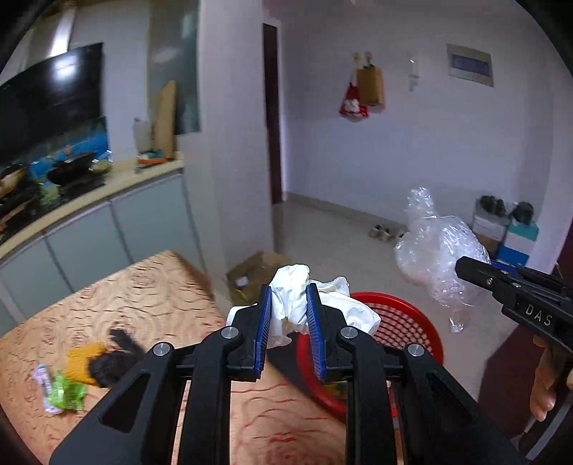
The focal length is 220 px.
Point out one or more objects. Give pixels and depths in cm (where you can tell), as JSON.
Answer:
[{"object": "crumpled white tissue wad", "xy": [292, 300], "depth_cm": 11.7}, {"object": "green wrapper", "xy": [68, 393]}, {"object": "table", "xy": [161, 286], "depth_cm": 34.6}]

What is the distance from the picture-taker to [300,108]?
1928 millimetres

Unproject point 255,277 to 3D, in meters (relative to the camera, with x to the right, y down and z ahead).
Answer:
(-0.148, 0.195, 1.058)

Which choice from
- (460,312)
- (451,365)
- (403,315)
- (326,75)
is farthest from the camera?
(326,75)

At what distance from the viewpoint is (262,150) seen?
0.957m

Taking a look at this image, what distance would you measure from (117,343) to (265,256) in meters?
0.990

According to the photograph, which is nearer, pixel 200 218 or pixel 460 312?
pixel 460 312

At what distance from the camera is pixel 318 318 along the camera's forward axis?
86 mm

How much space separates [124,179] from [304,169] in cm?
178.9

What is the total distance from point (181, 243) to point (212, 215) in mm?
292

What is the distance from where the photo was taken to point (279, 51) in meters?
1.685

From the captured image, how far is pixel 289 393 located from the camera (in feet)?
0.645

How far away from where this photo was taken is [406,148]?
1477 millimetres

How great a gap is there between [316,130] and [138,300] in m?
2.059

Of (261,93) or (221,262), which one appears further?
(221,262)

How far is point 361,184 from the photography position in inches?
74.52

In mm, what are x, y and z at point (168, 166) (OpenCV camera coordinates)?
(-548, -332, 888)

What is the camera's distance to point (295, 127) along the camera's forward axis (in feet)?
6.763
